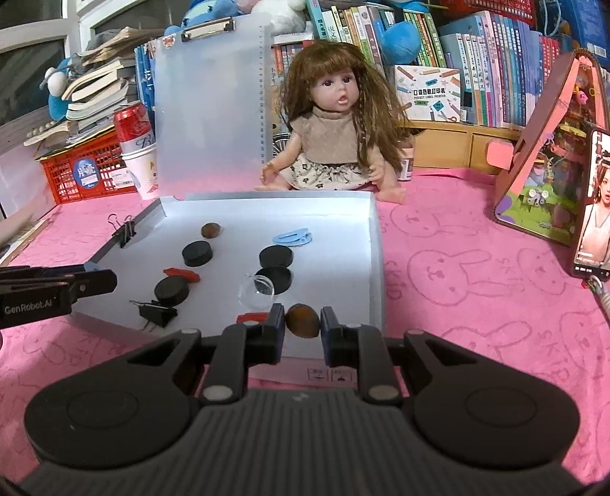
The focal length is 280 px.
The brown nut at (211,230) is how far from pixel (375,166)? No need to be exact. 22 cm
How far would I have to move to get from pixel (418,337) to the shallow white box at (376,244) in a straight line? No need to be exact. 17 cm
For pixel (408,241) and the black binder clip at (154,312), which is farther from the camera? pixel (408,241)
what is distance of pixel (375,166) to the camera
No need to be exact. 35 cm
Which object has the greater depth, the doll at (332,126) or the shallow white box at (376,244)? the doll
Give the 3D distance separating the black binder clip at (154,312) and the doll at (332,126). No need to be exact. 32 cm
